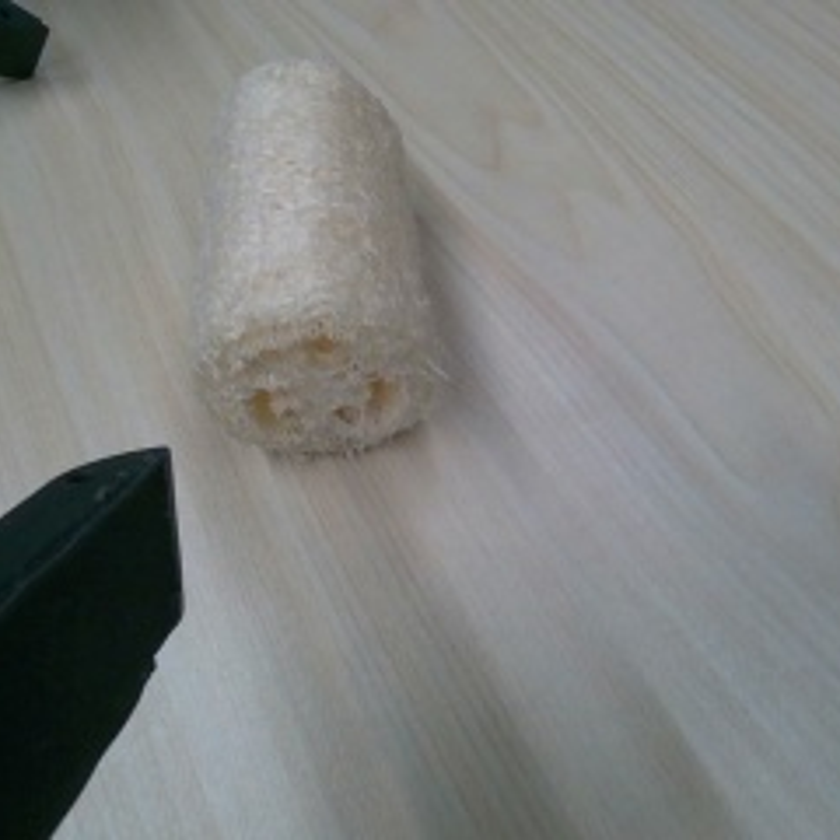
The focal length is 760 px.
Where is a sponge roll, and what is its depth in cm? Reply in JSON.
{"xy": [313, 264], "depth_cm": 13.7}
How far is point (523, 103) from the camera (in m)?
0.23
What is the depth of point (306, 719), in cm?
14.4
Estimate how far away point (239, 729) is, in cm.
14.3
